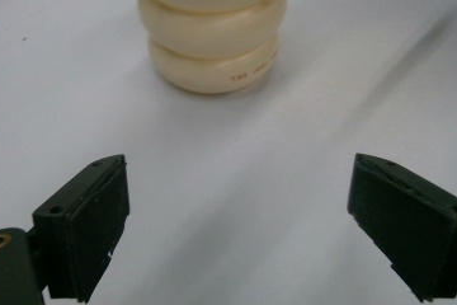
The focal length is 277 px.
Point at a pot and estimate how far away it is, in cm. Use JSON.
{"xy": [213, 51], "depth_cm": 17.3}
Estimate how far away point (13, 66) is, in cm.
23.7
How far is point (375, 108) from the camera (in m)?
0.203
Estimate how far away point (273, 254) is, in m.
0.150
